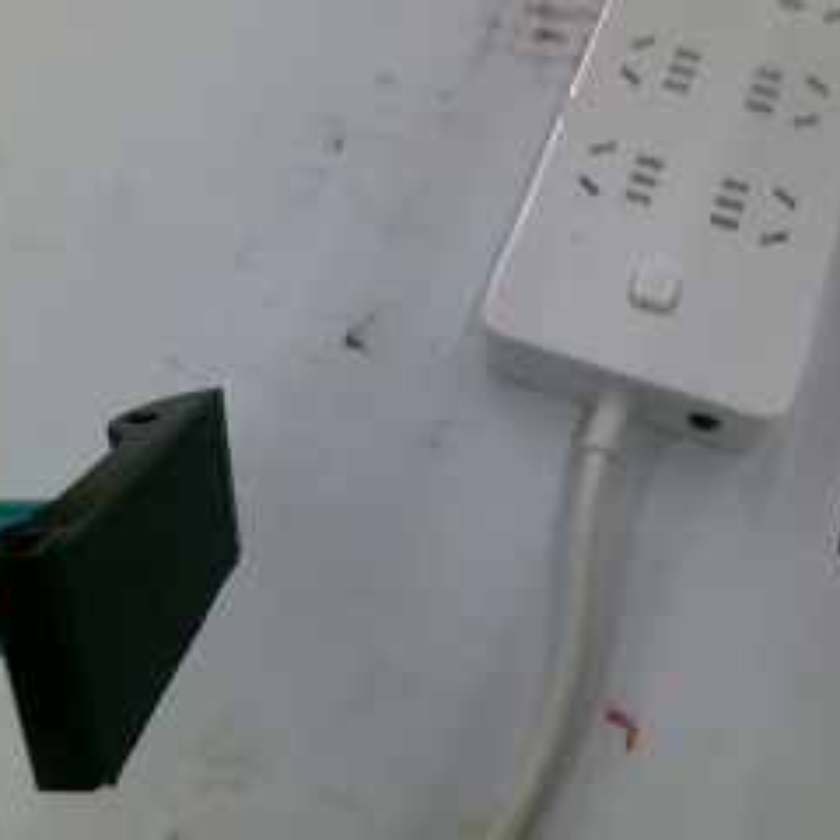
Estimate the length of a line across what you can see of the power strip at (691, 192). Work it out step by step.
True size: about 8.5 cm
Edges: (545, 155), (839, 231)
Apparent size = sqrt((839 - 545)^2 + (231 - 155)^2) = 304 px
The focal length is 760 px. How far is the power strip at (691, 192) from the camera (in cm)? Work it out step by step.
Distance = focal length * true size / apparent size = 760 * 8.5 / 304 = 21.2 cm
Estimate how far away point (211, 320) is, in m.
0.243
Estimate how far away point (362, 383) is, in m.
0.233
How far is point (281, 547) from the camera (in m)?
0.218
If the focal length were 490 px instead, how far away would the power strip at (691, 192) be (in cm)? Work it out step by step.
Distance = focal length * true size / apparent size = 490 * 8.5 / 304 = 13.7 cm
